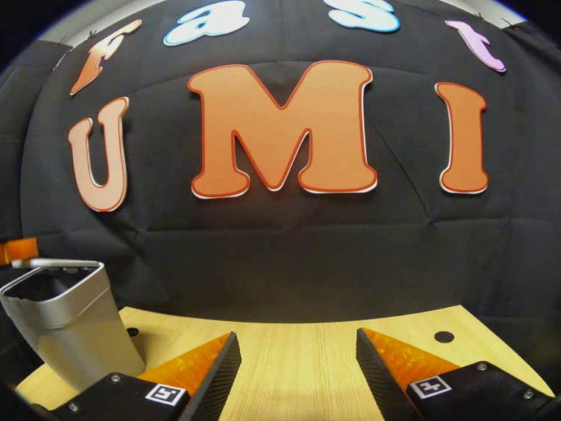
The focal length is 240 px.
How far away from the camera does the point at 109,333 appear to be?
276 mm

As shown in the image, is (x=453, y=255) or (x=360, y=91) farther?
(x=453, y=255)

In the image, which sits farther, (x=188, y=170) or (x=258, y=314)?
(x=258, y=314)

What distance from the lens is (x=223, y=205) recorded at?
45.6cm

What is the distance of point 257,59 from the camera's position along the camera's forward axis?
1.260 ft

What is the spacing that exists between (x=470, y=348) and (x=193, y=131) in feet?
2.60

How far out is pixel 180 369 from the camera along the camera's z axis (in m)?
0.09

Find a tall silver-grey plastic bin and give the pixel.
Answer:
(70, 324)

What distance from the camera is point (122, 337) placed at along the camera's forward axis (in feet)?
1.03

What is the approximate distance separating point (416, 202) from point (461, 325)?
0.38 meters

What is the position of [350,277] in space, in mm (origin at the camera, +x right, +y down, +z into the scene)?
(151, 162, 475)

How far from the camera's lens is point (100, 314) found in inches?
10.64

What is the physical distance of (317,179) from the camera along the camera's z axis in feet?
1.39

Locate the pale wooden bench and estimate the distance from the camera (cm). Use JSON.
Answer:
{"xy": [303, 372], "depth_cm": 35.5}

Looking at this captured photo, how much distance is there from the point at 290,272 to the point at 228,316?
232mm

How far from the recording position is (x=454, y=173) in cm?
38.7

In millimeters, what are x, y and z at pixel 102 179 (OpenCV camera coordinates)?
(-450, -100, 468)

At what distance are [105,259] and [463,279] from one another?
98.5 cm
